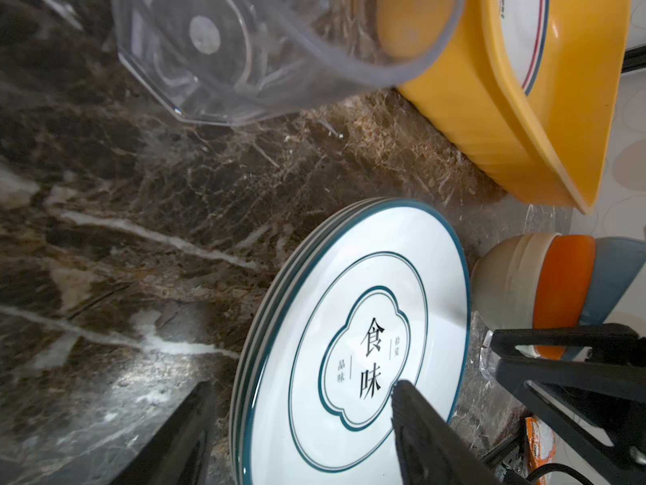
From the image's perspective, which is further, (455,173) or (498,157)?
(455,173)

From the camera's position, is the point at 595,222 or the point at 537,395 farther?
the point at 595,222

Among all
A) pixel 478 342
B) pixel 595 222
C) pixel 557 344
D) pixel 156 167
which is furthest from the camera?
pixel 595 222

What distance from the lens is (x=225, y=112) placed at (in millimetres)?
120

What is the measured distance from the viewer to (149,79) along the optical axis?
0.329 feet

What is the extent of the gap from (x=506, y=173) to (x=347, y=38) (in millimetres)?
188

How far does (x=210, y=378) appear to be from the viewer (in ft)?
0.43

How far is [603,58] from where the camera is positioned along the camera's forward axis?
0.35m

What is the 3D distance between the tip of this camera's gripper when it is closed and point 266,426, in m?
0.04

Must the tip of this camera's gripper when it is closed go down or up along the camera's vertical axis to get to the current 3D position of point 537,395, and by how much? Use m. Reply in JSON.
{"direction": "down", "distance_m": 0.037}

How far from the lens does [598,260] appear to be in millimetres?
233

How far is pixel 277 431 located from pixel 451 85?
0.19 meters

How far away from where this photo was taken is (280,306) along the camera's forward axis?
0.11 m

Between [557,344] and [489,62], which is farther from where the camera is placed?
[557,344]

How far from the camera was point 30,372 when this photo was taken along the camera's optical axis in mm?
87

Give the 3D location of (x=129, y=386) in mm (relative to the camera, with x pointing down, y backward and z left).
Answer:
(56, -107, 81)

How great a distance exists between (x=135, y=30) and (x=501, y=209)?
1.274 feet

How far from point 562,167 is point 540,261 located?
0.252 feet

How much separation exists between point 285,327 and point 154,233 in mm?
66

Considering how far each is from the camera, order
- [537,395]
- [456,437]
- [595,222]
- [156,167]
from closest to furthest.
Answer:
[456,437] → [156,167] → [537,395] → [595,222]

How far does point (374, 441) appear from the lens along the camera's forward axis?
190 mm

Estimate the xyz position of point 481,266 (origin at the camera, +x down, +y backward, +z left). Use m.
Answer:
(0.024, -0.300, -0.166)

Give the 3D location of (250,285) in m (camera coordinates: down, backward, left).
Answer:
(0.021, -0.138, 0.038)

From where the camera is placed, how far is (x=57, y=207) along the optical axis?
87 millimetres

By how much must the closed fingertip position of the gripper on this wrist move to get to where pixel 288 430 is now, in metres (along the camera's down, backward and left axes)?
(0.038, -0.042, 0.009)

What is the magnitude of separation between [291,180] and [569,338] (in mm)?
220

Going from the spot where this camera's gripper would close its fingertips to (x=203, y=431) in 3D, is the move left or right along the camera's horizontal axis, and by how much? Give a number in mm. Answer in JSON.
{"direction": "left", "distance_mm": 29}
